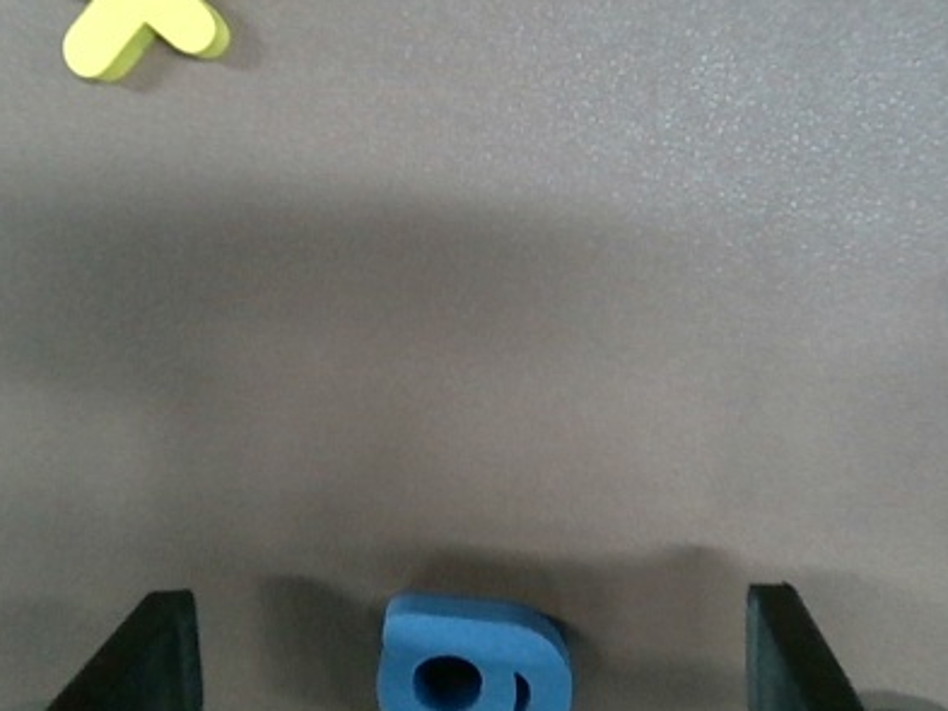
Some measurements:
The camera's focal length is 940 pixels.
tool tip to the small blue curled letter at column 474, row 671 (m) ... 0.011
